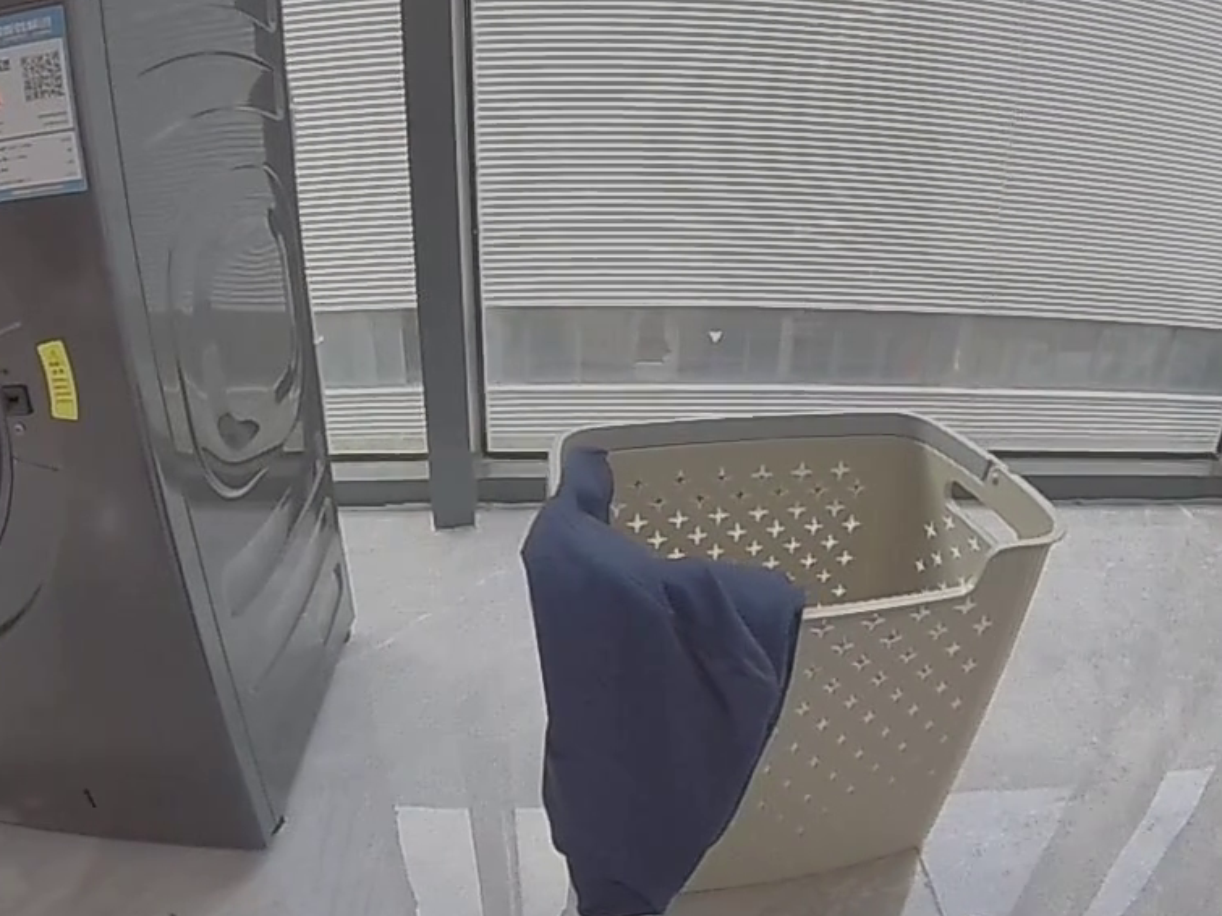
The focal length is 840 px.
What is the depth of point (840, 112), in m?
1.14
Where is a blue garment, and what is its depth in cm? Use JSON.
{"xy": [653, 675], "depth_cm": 50.2}
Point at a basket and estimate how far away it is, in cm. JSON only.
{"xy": [886, 628], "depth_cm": 56.1}
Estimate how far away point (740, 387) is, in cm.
136.7
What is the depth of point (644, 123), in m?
1.16
